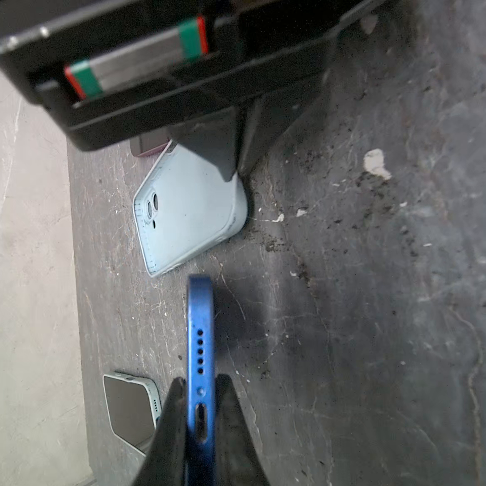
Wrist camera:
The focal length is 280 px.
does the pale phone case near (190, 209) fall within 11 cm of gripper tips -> No
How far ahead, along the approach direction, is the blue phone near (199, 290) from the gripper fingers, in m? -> 0.008 m
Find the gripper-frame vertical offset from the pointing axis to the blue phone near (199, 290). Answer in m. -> 0.036 m up
